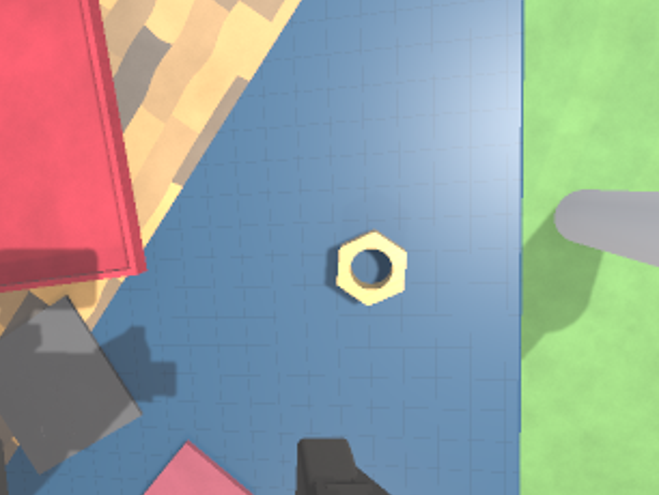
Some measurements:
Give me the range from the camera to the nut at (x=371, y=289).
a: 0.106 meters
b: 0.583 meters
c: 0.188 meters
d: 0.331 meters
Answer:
d
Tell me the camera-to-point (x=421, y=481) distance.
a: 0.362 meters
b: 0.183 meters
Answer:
a
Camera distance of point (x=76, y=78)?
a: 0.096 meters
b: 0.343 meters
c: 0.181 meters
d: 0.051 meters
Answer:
b
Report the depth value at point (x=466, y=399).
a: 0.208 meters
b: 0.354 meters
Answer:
b
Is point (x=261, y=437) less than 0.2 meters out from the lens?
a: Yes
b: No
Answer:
b
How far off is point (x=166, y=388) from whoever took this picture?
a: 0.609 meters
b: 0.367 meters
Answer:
b
